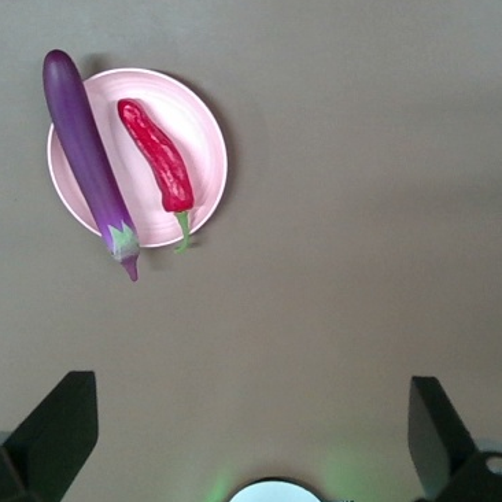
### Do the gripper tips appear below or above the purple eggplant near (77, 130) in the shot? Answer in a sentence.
In the shot, the gripper tips are below the purple eggplant near (77, 130).

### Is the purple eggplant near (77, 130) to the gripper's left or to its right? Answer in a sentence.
To reach the purple eggplant near (77, 130), the hand has to go left.

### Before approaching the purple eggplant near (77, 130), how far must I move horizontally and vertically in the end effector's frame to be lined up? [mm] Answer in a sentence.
To line the gripper up with the purple eggplant near (77, 130) in its own frame, it should move 199 millimetres to the left and 105 millimetres up.

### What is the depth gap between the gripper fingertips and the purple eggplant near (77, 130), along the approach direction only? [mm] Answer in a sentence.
For the fingertips to be even with the purple eggplant near (77, 130), the arm must advance 374 millimetres.

